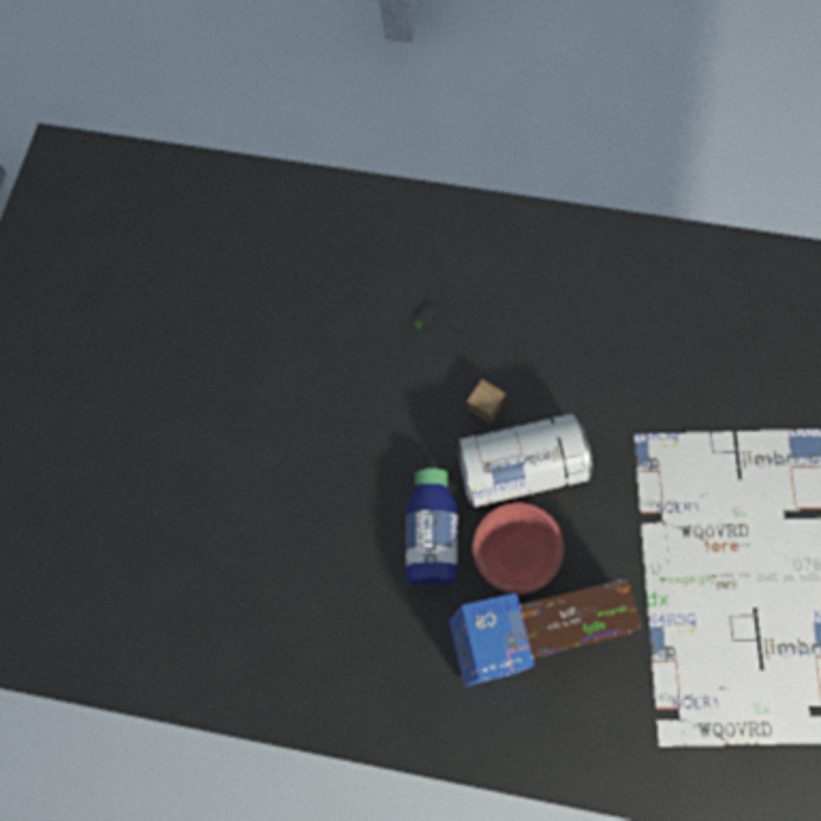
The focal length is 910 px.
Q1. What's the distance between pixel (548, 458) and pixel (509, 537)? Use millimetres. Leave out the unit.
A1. 95

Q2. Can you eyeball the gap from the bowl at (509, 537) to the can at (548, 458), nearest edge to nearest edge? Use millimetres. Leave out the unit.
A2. 7

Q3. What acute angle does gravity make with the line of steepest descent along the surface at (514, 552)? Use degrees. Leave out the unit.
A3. 90

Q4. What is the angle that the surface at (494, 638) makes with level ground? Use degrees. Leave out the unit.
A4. 11

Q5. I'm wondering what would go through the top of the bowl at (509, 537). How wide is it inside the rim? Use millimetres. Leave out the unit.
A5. 76

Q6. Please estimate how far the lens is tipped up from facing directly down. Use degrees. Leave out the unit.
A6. 19

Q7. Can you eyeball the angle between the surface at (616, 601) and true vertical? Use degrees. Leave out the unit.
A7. 90

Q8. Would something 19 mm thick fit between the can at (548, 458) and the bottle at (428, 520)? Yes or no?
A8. no

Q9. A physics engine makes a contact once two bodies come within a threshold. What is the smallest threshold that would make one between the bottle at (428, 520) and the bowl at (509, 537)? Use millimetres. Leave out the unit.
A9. 17

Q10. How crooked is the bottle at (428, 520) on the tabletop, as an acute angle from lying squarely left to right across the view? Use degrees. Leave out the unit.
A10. 90

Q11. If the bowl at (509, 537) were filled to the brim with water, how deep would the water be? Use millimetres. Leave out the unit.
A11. 29

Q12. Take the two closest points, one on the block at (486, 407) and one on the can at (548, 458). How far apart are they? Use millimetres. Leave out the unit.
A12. 21

